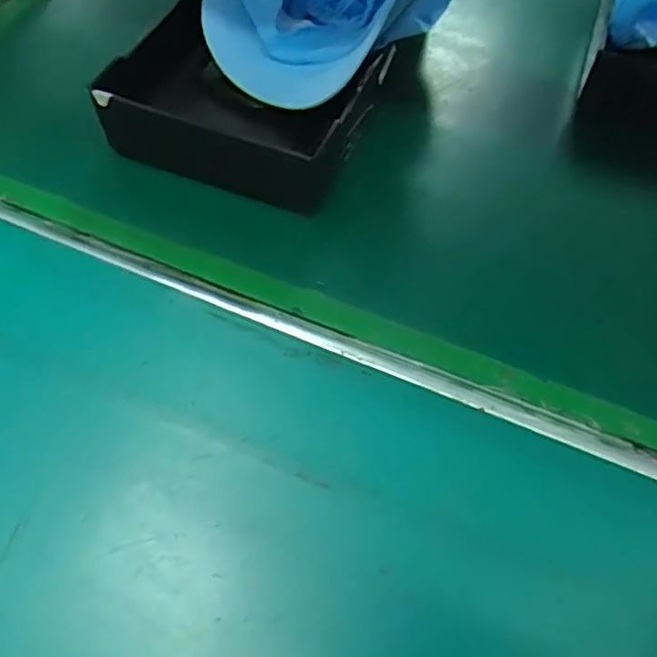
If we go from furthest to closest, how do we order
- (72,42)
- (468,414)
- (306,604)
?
1. (72,42)
2. (468,414)
3. (306,604)

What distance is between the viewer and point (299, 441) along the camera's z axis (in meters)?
0.396

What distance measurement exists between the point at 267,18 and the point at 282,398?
27.0 cm

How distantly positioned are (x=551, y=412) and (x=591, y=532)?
0.065 meters

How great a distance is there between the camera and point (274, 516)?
1.247 feet

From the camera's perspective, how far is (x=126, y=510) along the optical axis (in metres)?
0.391

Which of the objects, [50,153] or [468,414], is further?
[50,153]

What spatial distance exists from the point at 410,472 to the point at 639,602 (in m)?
0.129

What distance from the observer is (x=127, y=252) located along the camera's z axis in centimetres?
44.5

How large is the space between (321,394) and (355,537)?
83 mm

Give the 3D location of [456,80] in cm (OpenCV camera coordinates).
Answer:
(10.2, -19.8, 52.8)

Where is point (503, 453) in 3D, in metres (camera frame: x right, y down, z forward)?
(0.098, 0.069, 0.379)

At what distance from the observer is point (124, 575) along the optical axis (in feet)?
1.218

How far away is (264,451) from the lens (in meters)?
0.397

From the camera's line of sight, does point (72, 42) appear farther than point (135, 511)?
Yes

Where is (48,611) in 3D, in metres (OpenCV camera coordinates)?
(-0.144, 0.145, 0.365)

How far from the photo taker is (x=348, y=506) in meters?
0.377

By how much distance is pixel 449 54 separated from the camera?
1.761 ft

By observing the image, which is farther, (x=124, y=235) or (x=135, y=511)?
(x=124, y=235)

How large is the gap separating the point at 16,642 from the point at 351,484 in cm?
18.5

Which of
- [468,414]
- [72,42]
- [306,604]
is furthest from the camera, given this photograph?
[72,42]

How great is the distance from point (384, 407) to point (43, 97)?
1.152ft

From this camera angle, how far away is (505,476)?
374mm
